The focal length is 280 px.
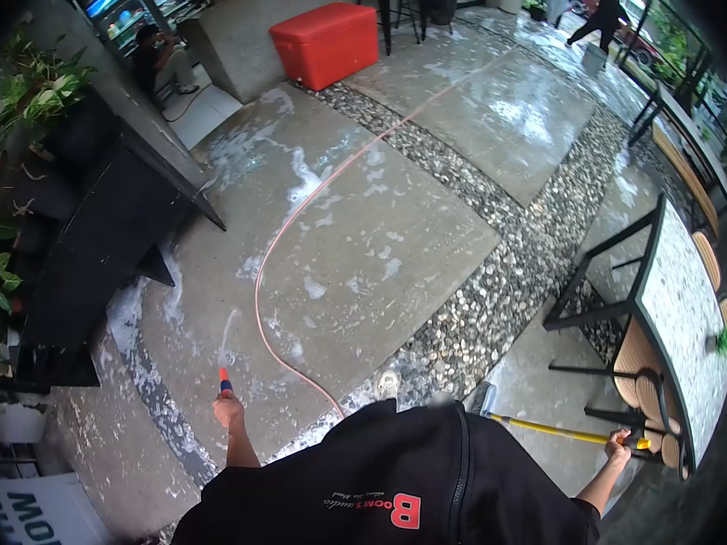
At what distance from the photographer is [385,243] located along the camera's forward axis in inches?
55.42

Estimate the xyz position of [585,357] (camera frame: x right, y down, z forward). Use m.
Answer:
(1.247, 0.451, 1.138)

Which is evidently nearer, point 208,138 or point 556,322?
point 556,322

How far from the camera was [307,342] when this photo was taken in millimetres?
1316

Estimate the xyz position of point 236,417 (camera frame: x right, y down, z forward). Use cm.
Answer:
(-24.7, 28.4, 45.1)

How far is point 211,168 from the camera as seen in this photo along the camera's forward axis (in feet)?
5.452

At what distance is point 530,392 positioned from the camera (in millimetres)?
1131

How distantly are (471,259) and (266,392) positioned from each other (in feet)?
4.072

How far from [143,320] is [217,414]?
4.953 ft

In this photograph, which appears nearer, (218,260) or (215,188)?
(218,260)

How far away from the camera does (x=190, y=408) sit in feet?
4.088

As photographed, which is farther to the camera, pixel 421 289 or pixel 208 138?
pixel 208 138

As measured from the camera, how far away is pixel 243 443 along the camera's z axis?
0.401 m

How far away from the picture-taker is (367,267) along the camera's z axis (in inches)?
54.46

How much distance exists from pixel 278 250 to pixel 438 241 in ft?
2.788

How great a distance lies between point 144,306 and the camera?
4.792ft

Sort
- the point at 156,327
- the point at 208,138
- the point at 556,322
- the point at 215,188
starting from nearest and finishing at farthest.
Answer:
1. the point at 556,322
2. the point at 156,327
3. the point at 215,188
4. the point at 208,138

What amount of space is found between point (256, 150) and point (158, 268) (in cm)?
105.8

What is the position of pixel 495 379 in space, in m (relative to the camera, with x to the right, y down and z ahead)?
(0.643, 0.507, 1.174)

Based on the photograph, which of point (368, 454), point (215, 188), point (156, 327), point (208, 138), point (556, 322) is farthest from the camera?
point (208, 138)

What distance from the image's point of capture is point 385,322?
50.97 inches

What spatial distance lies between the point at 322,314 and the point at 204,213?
3.099ft

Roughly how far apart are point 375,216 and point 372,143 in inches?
20.23
